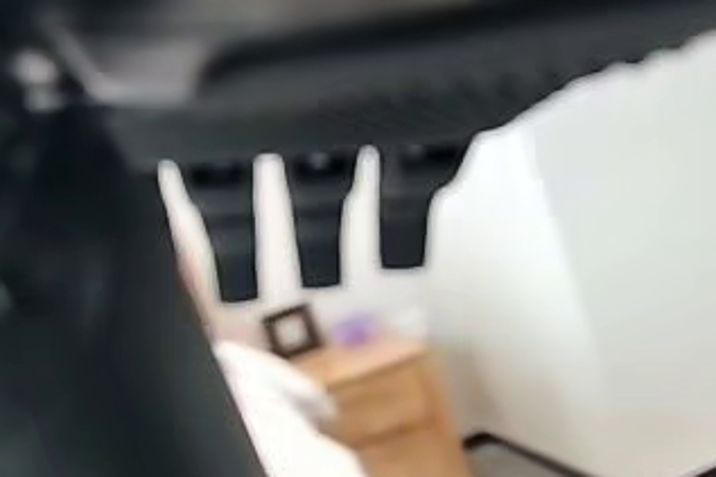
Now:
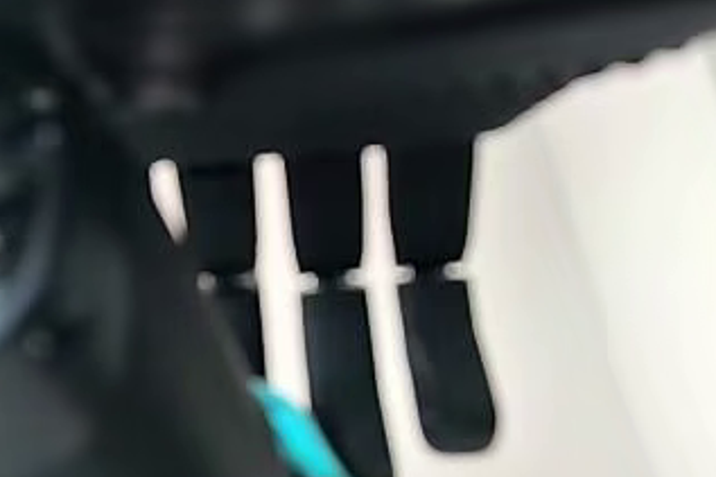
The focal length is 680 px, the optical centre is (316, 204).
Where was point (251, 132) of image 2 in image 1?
on the gripper
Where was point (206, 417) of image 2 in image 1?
on the gripper
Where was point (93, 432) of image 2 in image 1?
on the gripper
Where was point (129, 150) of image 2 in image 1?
on the gripper
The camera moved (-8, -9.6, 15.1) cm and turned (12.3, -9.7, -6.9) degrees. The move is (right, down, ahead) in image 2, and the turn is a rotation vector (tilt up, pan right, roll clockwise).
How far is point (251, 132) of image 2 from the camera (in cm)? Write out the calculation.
In image 1: it moves with the camera, so can't triangulate
Estimated depth ≈ 7.8 cm
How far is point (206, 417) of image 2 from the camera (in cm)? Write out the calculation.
In image 1: it moves with the camera, so can't triangulate
Estimated depth ≈ 7.0 cm
